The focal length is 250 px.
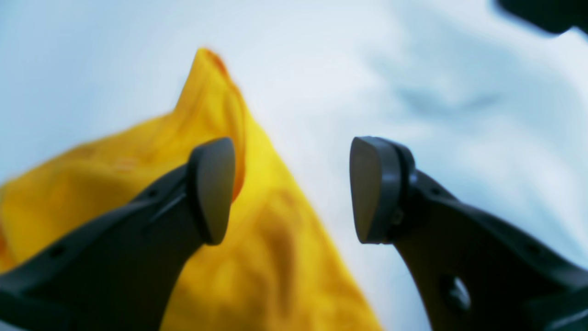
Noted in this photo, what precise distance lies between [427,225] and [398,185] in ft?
0.046

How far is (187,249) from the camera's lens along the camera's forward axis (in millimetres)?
86

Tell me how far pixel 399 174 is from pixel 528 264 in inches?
1.44

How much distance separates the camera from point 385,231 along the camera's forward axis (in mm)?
86

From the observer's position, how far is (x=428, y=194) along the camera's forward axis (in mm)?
75

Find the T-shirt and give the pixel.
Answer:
[271, 239]

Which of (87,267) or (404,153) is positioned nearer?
(87,267)

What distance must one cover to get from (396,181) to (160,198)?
0.071 meters

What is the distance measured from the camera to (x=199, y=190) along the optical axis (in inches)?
3.24

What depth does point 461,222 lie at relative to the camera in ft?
0.208

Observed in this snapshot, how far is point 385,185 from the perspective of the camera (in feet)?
0.253

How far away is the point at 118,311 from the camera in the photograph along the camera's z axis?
6.0 centimetres

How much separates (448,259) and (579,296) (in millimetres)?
27

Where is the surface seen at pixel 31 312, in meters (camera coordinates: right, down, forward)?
(-0.046, 0.025, 0.042)

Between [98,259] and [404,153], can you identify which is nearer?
[98,259]

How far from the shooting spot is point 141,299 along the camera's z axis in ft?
0.217

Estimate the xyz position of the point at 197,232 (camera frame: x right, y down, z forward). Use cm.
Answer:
(-3.7, 2.3, 9.0)
